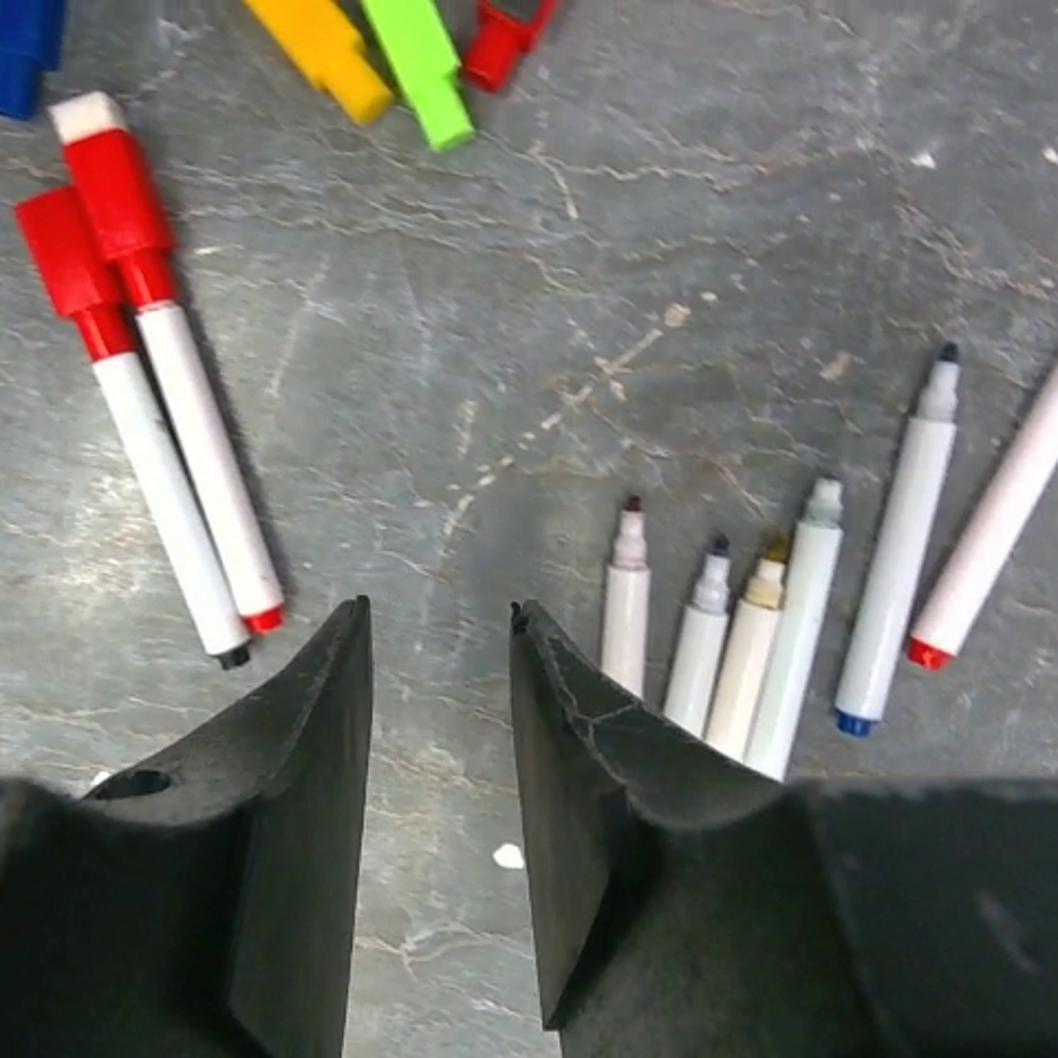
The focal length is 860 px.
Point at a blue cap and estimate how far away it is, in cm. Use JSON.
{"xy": [18, 34], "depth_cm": 16.3}
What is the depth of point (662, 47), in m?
0.17
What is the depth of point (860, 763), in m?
0.20
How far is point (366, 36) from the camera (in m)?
0.17
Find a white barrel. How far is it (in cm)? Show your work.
Position in the image: (122, 375)
Edge pixels: (112, 354), (230, 651)
Size in the image = √((230 − 112)² + (651 − 354)²) = 320 px
Actual size ≈ 6.7 cm
Distance = focal length × actual size ÷ size in the image = 860 × 6.7 ÷ 320 = 18.0 cm
